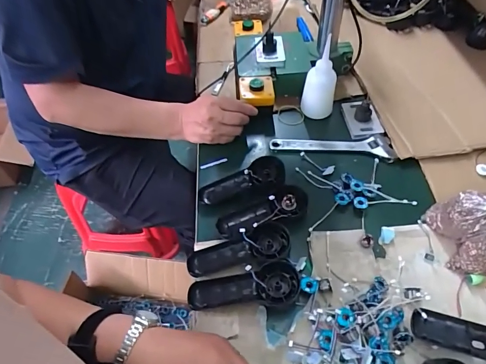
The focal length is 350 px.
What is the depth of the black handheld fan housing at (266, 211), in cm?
54.3
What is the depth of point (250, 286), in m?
0.465
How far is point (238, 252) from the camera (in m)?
0.497
